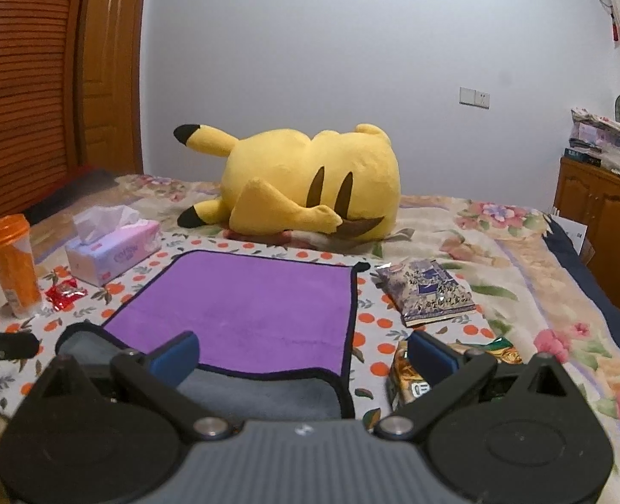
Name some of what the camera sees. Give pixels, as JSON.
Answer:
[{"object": "thick grey band", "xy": [261, 389]}]

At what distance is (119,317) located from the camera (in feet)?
1.132

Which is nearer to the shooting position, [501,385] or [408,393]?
[501,385]

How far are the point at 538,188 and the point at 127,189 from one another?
6.565 ft

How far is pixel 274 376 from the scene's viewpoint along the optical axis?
0.275 m

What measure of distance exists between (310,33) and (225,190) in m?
1.282

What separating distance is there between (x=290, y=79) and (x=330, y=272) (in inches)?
56.08

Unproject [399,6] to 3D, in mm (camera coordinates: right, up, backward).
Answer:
(476, 1296, -1247)

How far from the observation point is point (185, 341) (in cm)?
11.4

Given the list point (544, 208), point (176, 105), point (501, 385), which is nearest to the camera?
point (501, 385)

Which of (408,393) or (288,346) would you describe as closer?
(408,393)

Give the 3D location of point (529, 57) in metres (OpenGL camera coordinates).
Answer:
(1.213, 1.081, -1.172)

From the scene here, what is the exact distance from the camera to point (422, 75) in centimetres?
138.9

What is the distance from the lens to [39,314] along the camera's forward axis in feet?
1.073

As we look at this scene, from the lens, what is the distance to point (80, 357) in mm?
243

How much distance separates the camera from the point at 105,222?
432mm

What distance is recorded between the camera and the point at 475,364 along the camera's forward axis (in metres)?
0.078

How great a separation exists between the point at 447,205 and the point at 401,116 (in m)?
0.842
